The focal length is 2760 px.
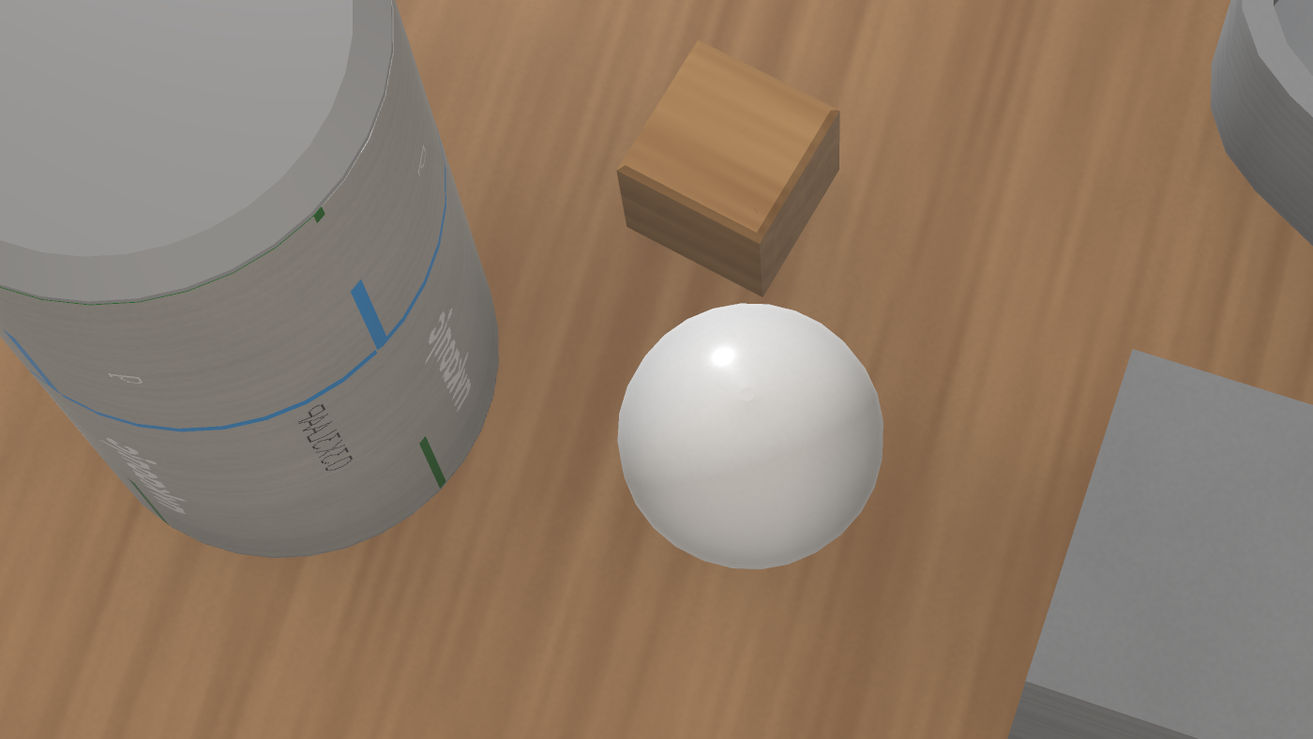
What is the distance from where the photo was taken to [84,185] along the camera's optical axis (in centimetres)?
32.1

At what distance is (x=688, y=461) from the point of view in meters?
0.40

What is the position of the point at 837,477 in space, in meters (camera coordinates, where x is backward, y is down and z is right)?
(-0.399, 0.016, 0.026)

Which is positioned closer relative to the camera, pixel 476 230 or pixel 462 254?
pixel 462 254

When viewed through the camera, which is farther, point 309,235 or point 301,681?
point 301,681

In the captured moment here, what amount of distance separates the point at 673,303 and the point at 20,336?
128 millimetres

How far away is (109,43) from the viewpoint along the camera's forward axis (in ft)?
1.07

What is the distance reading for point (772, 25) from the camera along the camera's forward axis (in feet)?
1.50

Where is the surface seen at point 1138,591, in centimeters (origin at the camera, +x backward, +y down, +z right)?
(-37.2, 3.0, 6.5)

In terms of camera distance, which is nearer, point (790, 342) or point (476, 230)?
point (790, 342)

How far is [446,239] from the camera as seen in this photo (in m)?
0.38

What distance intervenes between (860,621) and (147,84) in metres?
0.15

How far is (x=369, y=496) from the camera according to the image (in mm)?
411

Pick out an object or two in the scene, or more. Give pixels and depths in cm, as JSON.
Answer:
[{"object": "cube", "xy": [730, 167], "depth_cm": 42.2}]

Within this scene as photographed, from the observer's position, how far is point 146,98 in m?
0.32

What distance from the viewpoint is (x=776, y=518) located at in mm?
397

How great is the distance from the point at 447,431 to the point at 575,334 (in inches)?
1.40

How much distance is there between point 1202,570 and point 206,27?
0.15 m
